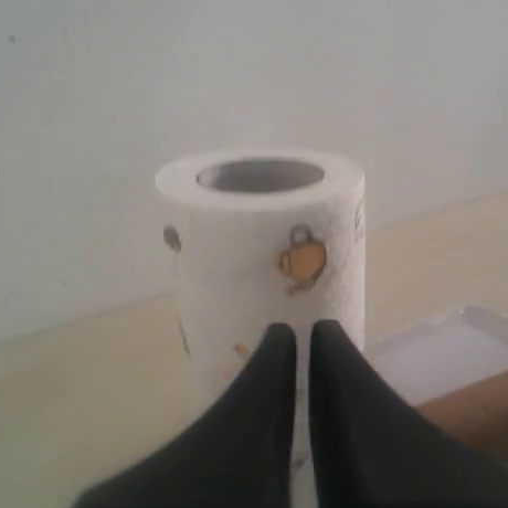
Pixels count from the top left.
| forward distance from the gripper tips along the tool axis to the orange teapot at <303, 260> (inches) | 2.8 |
